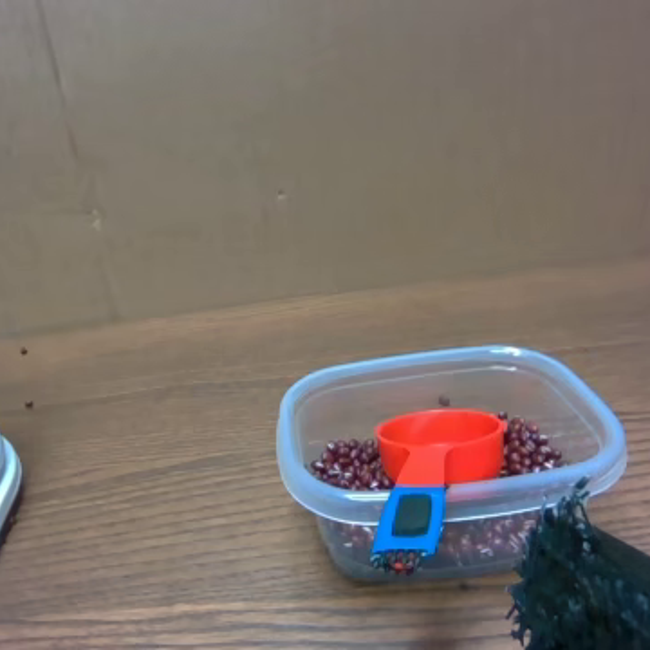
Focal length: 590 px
The bowl seen at 497,378 left of the gripper?

No

